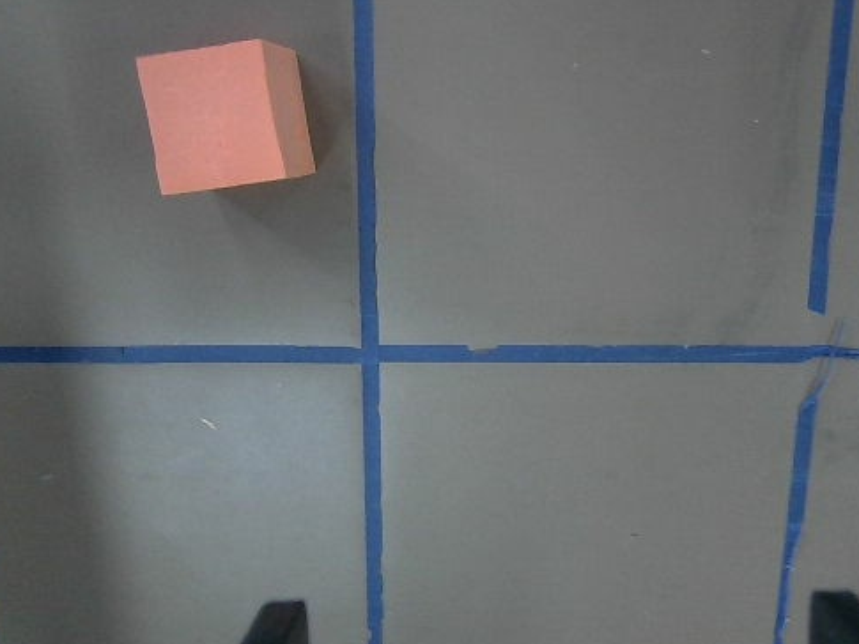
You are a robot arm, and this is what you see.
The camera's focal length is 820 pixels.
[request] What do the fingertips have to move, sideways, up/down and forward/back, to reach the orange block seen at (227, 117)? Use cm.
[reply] Left: 13.3cm, up: 12.6cm, forward: 22.3cm.
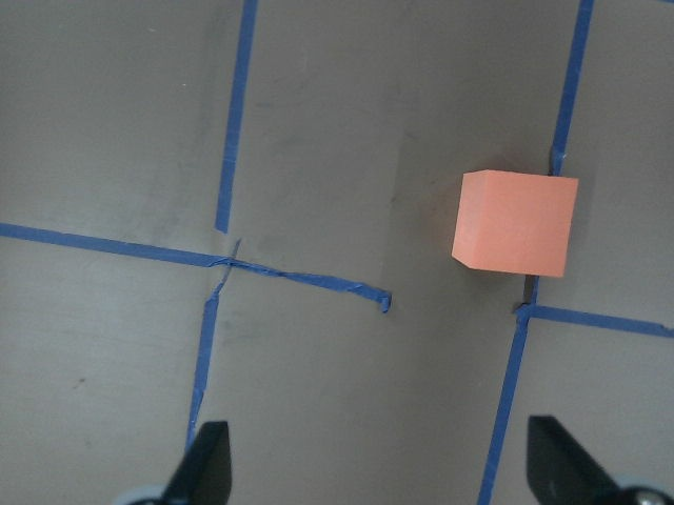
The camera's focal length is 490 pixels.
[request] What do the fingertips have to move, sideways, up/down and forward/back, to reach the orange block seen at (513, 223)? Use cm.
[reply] Right: 9.5cm, up: 6.2cm, forward: 15.1cm.
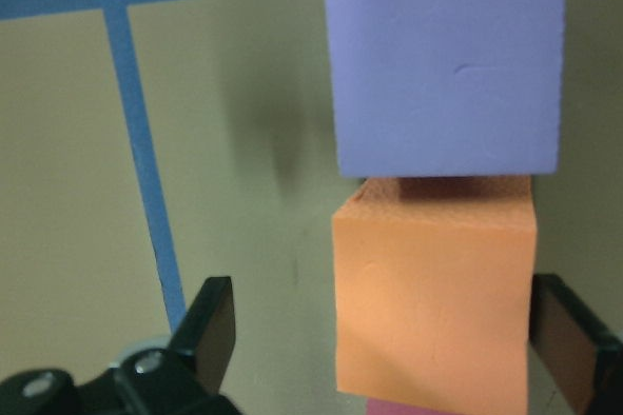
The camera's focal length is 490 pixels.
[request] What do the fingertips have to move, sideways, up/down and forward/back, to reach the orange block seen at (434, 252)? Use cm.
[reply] Right: 1.5cm, up: 1.6cm, back: 1.2cm.
